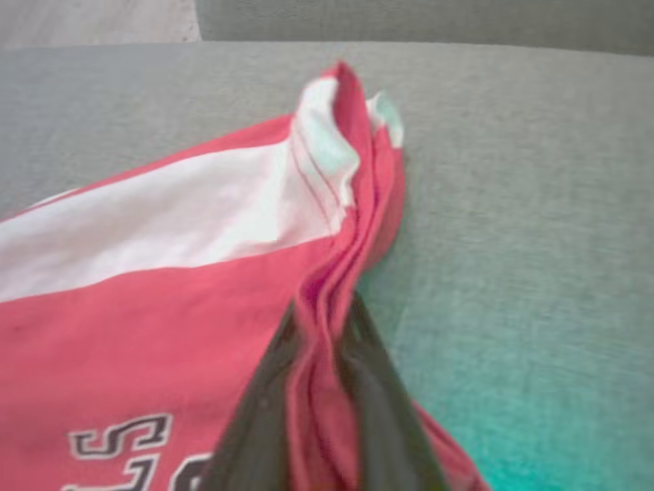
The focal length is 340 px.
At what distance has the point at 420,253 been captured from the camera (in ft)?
0.327

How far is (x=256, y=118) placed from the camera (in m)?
0.143

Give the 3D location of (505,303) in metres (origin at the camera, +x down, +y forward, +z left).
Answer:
(0.016, 0.089, -0.048)

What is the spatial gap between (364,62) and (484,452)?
0.149 meters

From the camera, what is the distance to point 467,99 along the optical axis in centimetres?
12.6

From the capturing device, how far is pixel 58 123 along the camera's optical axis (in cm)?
16.6

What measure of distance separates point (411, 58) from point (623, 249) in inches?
4.11

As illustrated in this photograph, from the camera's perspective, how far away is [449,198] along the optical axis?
0.106m

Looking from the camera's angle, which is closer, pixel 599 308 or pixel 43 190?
pixel 599 308

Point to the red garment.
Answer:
(88, 307)

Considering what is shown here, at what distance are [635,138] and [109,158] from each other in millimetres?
196

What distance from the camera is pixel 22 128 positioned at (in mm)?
170

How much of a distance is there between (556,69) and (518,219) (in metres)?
0.069

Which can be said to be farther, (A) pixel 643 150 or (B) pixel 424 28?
(B) pixel 424 28

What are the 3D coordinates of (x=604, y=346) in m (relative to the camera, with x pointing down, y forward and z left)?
(0.025, 0.081, -0.069)

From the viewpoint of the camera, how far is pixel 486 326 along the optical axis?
3.46 inches

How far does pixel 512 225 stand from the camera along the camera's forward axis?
98 millimetres

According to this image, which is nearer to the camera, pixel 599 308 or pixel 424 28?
pixel 599 308
